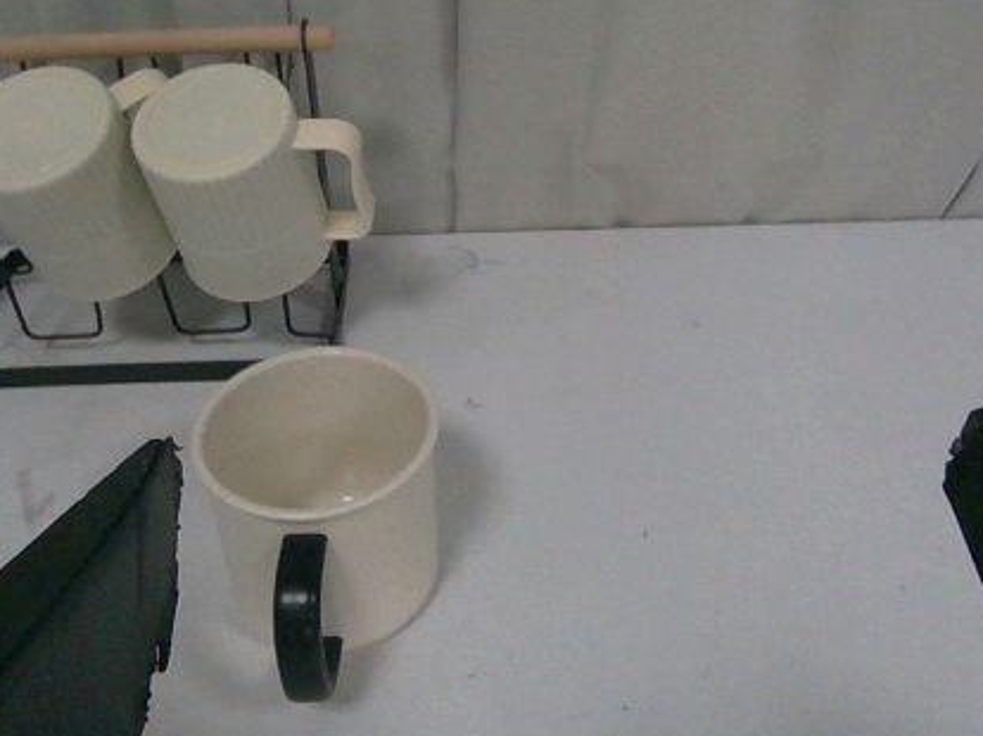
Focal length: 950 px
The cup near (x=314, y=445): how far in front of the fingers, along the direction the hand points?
24 centimeters
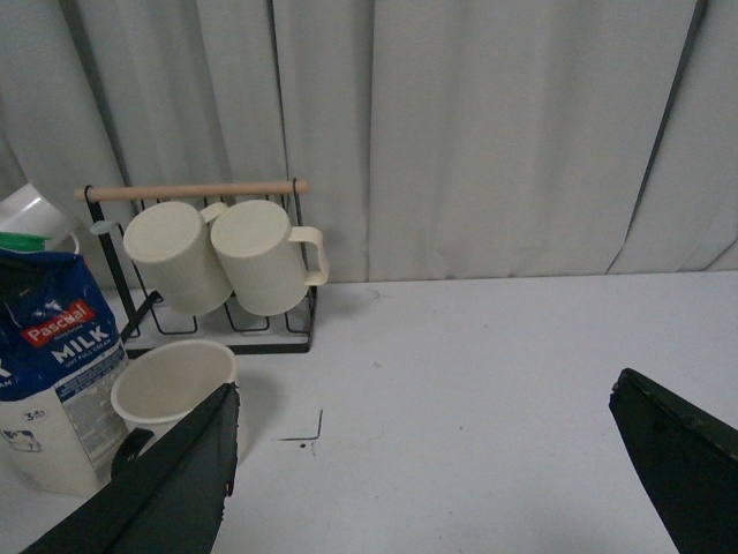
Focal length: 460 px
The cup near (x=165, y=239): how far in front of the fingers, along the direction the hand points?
30 centimeters
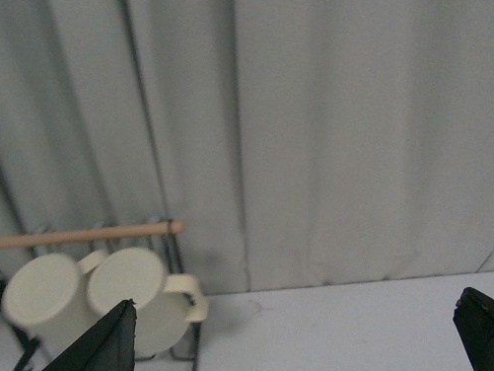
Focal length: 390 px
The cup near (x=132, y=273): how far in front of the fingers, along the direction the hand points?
22 centimeters
